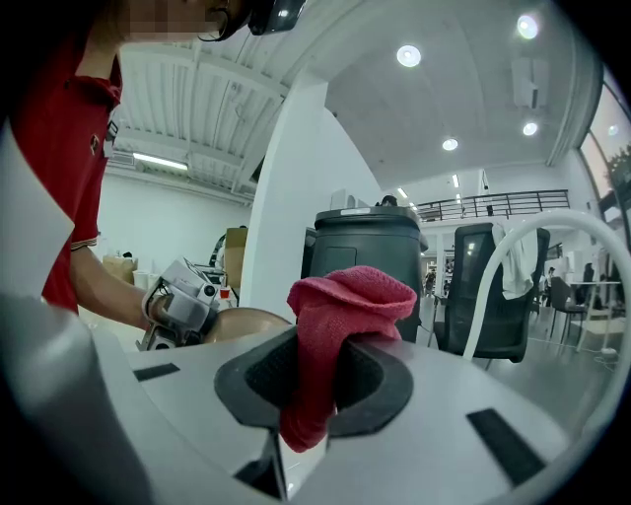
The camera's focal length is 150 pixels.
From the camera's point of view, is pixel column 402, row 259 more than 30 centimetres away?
Yes.
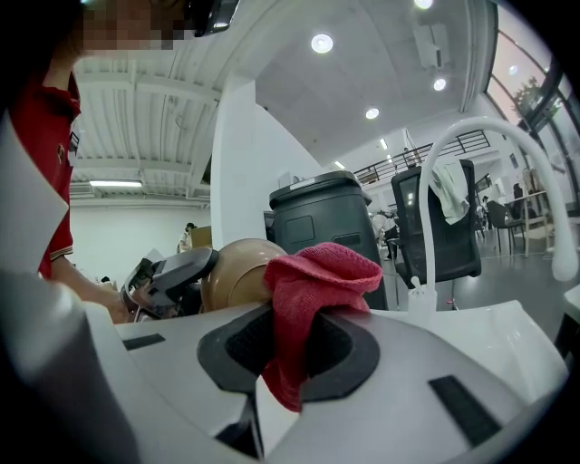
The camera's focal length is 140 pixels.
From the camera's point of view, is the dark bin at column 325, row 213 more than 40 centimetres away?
Yes.
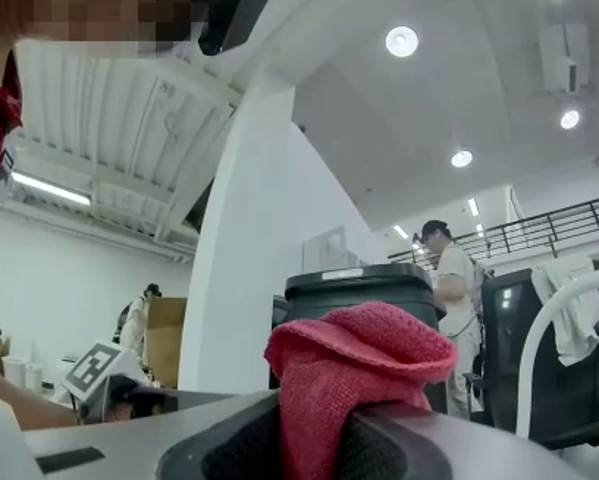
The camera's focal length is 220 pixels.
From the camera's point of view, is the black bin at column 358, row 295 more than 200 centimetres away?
No.
